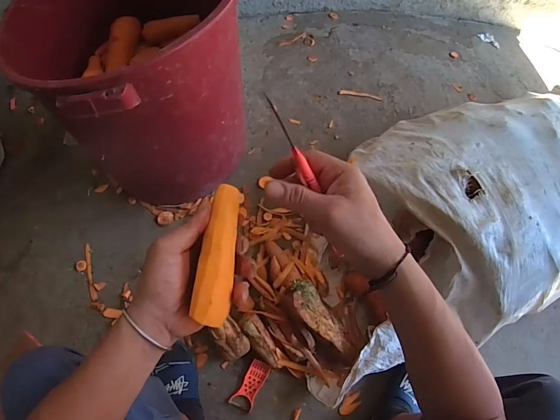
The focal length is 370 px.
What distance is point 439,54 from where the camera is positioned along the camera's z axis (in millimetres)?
1123

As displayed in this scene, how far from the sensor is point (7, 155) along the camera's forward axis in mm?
939

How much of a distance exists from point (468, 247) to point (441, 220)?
0.068m

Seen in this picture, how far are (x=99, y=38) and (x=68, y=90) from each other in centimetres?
51.3

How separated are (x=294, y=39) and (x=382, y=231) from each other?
3.152 feet

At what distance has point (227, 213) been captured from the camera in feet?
1.141

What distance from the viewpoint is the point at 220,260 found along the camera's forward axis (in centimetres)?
32.5

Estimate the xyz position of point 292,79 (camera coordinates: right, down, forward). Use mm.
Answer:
(44, -382, 1044)

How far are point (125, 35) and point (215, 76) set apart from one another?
33.2 centimetres

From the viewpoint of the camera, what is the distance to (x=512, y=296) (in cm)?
58.8

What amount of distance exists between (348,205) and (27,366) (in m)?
0.373

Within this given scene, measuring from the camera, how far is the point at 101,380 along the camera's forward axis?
0.274 m

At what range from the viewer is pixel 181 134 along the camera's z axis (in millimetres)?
596

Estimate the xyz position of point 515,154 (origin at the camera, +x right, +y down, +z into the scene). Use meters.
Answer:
(0.471, -0.130, 0.635)

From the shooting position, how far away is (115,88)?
405 mm

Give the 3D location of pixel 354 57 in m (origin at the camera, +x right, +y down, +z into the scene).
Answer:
(0.241, -0.484, 1.093)

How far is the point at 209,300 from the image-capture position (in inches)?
12.15
